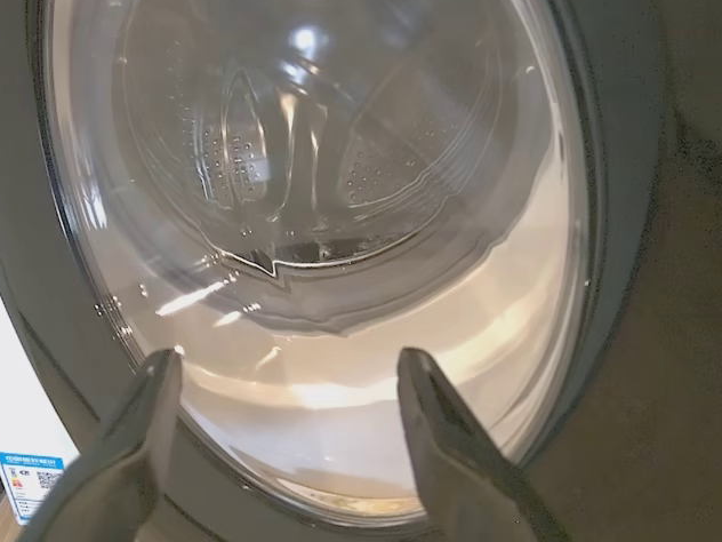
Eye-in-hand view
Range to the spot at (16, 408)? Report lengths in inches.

18.7 in

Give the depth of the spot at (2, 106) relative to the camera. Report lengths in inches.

12.2 in

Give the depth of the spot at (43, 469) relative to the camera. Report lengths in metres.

0.520 m

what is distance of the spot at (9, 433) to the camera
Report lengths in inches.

19.4 in

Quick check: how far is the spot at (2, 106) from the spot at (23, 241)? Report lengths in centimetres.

8.6 cm

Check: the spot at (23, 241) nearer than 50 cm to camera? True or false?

true

